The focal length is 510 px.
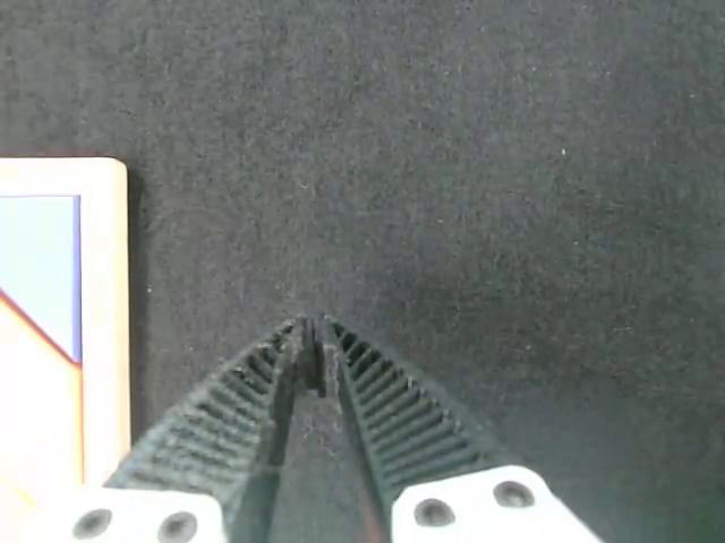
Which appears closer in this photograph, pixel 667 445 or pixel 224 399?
pixel 224 399

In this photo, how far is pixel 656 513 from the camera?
154 mm

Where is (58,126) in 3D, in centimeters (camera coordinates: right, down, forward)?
(-9.0, -4.2, 15.7)

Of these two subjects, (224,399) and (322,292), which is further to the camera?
(322,292)

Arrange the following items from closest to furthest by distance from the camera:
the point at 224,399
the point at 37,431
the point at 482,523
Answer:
the point at 482,523, the point at 224,399, the point at 37,431

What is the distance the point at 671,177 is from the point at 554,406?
3.03 inches

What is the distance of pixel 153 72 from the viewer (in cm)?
15.7

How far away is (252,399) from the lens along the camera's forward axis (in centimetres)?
9.9

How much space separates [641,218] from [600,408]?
5.8cm

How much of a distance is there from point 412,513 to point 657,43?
154 millimetres

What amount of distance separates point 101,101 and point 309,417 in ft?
0.38

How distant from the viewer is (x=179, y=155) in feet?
0.51

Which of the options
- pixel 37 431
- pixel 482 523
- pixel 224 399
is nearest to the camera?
pixel 482 523

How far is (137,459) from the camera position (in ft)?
0.28

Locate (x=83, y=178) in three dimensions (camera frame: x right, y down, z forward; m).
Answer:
(-0.079, -0.025, 0.150)

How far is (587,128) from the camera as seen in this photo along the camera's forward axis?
0.15 metres

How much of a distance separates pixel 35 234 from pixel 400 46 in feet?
0.40

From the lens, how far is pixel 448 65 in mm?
156

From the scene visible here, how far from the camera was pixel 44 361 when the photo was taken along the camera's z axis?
5.85 inches

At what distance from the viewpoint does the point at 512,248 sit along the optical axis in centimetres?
15.5

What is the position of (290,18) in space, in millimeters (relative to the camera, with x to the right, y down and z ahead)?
(-20, -74, 157)

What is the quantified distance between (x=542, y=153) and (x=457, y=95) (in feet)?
0.10
